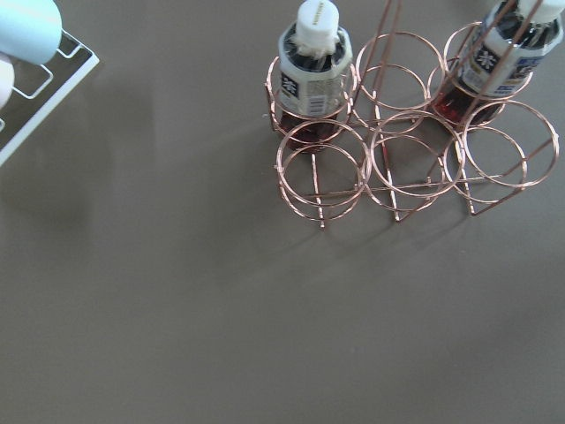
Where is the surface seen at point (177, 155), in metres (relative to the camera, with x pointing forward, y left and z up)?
(0.511, 0.132, 0.073)

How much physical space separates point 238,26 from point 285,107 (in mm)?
226

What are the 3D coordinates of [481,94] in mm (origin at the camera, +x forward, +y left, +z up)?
(388, -188, 114)

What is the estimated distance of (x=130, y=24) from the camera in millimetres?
560

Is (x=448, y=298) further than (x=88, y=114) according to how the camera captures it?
No

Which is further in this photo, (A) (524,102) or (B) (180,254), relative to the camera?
(A) (524,102)

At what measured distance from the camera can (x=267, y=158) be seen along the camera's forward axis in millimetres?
506

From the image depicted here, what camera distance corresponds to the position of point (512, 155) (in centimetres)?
49.7

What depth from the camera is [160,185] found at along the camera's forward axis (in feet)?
1.65

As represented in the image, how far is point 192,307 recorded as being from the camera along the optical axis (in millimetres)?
465

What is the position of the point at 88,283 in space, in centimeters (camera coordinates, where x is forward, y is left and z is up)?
(47.6, 22.5, -8.0)

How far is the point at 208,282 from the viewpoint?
47.1 centimetres

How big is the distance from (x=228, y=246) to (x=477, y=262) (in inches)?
11.25

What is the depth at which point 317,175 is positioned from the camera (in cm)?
49.8

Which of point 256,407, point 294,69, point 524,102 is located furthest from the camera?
point 524,102

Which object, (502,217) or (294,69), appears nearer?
(294,69)

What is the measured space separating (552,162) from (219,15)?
0.46 metres

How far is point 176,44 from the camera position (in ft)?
1.80

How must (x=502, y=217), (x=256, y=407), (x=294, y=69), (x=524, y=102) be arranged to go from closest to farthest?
(x=294, y=69)
(x=256, y=407)
(x=502, y=217)
(x=524, y=102)

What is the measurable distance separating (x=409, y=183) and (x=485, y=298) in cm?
15.4

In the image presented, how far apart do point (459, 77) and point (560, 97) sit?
0.20m

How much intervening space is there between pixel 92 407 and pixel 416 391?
34.8cm

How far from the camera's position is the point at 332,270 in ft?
1.54
